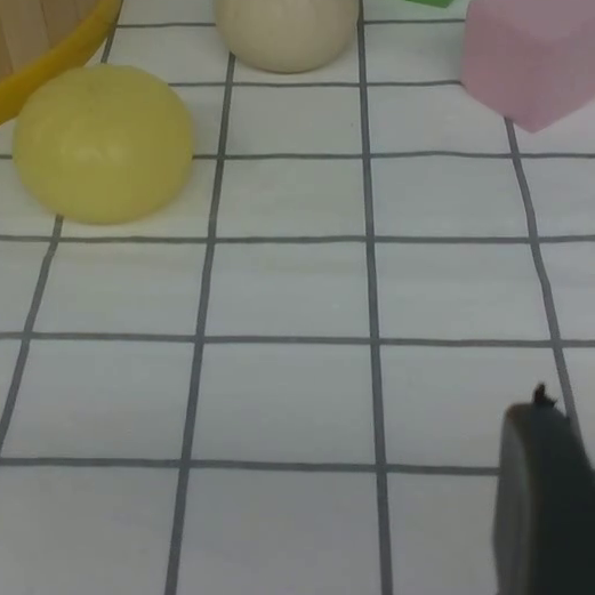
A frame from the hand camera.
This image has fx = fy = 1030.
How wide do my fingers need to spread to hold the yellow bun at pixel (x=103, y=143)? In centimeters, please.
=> around 5.6 cm
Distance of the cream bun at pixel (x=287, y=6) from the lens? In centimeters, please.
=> around 35.3 cm
